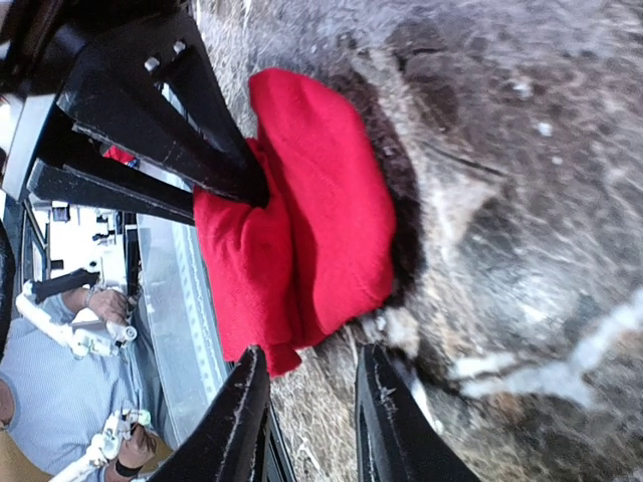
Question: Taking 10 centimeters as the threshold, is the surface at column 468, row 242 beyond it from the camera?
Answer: no

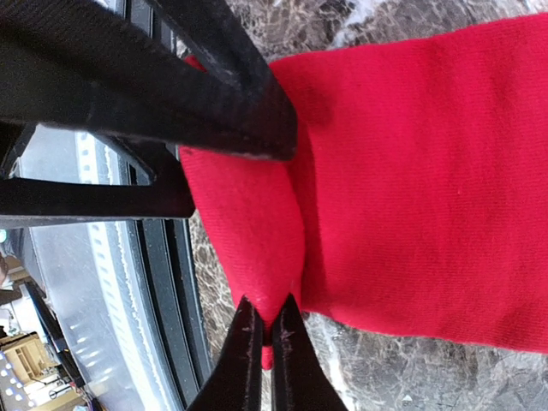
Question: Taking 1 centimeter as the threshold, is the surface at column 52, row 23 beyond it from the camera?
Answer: yes

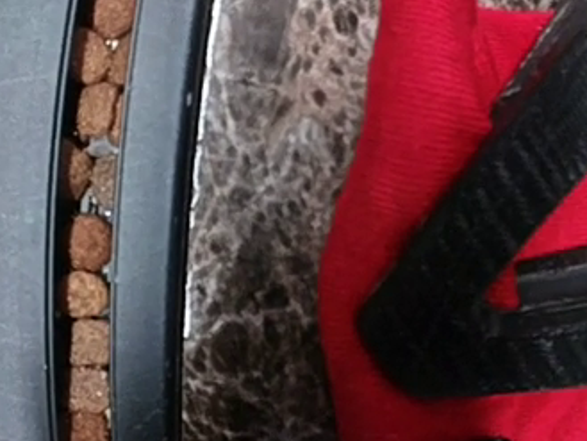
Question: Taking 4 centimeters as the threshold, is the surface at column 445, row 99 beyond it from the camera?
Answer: yes

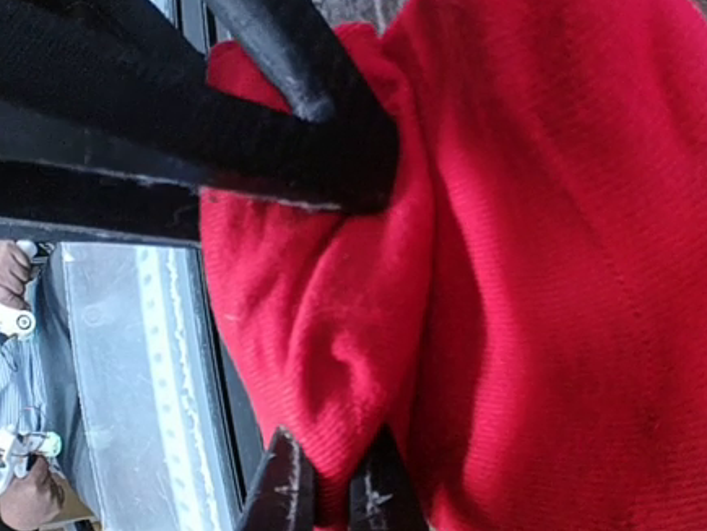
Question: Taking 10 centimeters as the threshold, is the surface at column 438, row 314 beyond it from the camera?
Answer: no

